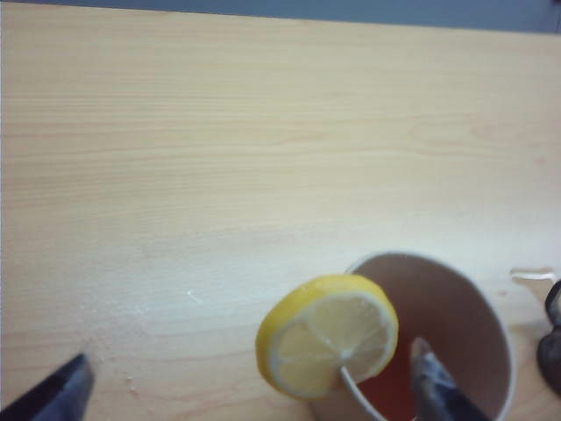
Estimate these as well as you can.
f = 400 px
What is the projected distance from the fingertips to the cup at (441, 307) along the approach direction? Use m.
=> 0.073 metres
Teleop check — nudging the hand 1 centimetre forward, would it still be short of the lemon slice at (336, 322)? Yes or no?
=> Yes
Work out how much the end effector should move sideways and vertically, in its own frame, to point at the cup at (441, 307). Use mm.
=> Right 78 millimetres / down 46 millimetres
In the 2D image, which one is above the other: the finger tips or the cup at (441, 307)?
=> The cup at (441, 307)
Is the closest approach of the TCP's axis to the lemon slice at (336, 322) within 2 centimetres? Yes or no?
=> No
